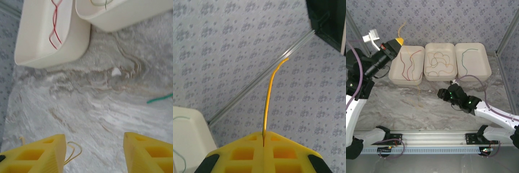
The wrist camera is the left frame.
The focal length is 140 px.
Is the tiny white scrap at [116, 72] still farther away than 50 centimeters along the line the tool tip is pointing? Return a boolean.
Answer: false
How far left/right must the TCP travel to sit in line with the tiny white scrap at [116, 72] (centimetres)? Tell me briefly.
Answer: From here, 4.5 centimeters right.
